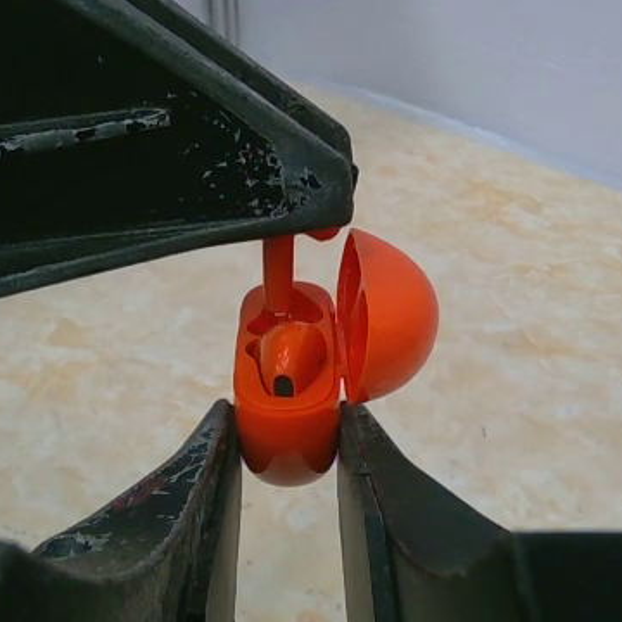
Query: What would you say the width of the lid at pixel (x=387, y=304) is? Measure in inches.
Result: I'd put it at 0.8 in.
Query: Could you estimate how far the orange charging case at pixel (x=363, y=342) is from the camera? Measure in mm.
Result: Somewhere near 119 mm.
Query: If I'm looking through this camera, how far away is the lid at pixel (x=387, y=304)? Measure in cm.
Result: 12.2 cm from the camera.
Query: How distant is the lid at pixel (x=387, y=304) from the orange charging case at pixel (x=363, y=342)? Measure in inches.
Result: I'd say 0.3 in.
